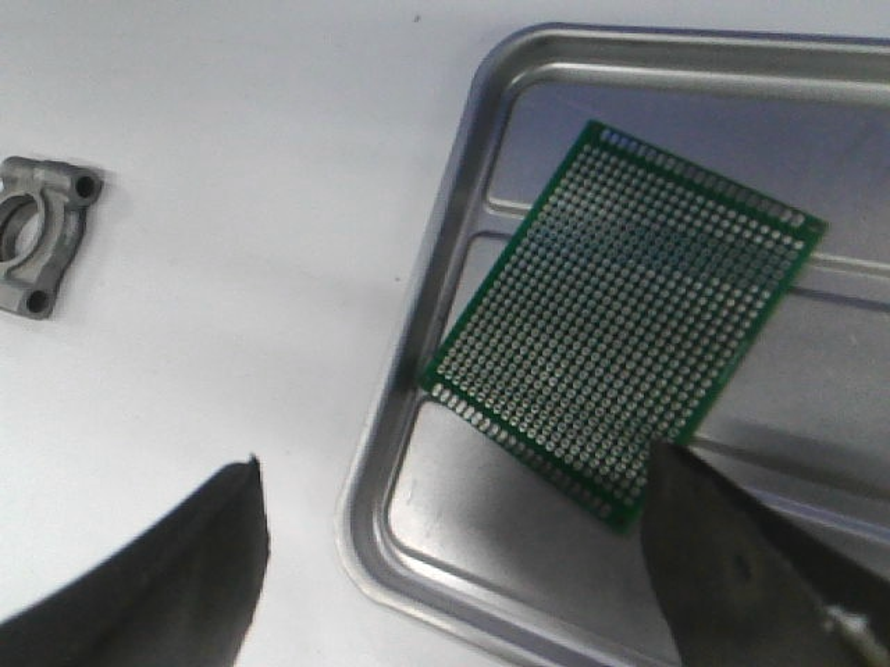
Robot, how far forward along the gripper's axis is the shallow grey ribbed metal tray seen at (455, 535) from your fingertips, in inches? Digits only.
1.5

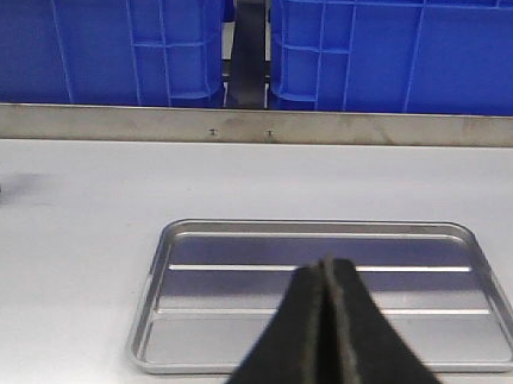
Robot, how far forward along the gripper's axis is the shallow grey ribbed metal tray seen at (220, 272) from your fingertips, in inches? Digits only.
9.9

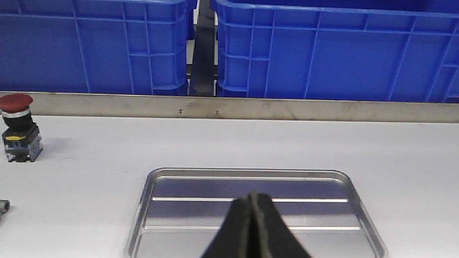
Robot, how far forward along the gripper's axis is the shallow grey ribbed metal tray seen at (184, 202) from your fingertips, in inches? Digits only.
10.0

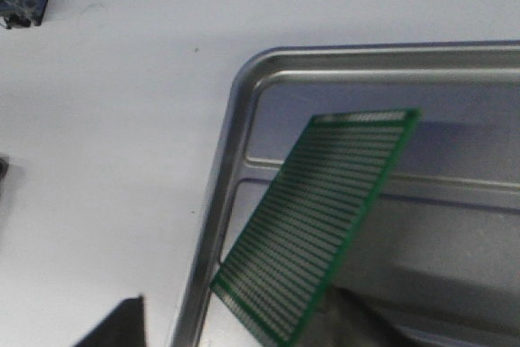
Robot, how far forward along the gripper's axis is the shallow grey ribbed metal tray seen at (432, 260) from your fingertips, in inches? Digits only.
1.5

